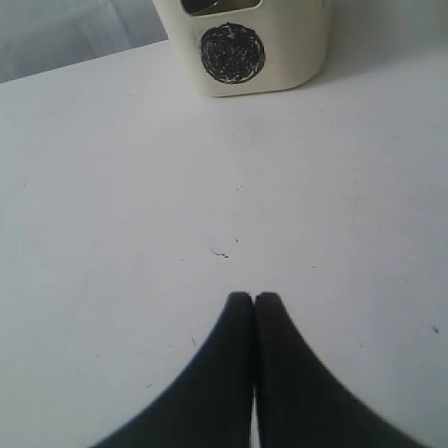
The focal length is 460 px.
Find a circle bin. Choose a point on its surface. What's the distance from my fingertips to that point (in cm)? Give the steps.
Where the fingertips would meet: at (254, 325), depth ≈ 12.0 cm
Circle bin: at (249, 48), depth ≈ 45.0 cm
Ahead = object depth - fingertip depth = 45.0 - 12.0 = 33.0 cm
Right of the fingertips ≈ 0.0 cm
Down from the fingertips ≈ -18.3 cm
Total distance = √(ahead² + right² + down²) = √(33.0² + 0.0² + (-18.3)²) = 37.7 cm
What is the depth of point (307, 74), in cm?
47.3
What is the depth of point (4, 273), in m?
0.367
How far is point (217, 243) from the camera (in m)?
0.336
